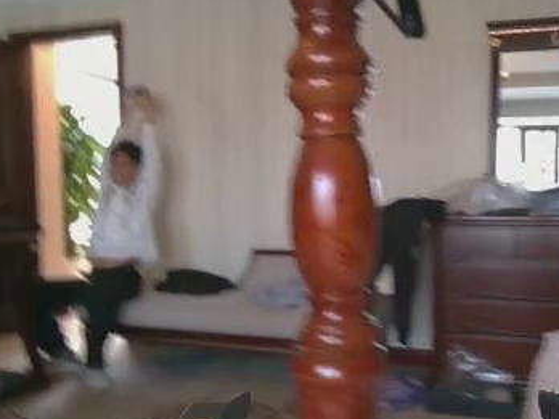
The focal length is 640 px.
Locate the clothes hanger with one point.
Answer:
[331,203]

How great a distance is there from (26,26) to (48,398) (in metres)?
2.77

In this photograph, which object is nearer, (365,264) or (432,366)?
(365,264)

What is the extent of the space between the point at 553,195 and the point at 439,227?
22.26 inches

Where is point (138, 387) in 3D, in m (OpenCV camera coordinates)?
(-0.708, 0.912, 3.278)

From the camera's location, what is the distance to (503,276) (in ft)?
9.62

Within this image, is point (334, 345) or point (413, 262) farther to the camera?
point (413, 262)

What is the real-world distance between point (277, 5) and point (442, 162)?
1.39 metres

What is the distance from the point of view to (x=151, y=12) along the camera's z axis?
429.7 centimetres

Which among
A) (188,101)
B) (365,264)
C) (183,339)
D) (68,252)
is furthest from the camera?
(68,252)

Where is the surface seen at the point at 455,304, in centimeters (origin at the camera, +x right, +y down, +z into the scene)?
(87.3, 46.9, 303.9)

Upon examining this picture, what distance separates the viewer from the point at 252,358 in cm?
379.7

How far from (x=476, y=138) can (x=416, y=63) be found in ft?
1.80

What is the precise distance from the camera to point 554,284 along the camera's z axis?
9.266 ft

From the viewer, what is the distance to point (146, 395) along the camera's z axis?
10.247 ft

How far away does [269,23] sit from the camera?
395.3 centimetres

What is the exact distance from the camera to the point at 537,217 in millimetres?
2866

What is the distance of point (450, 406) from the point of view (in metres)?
2.77
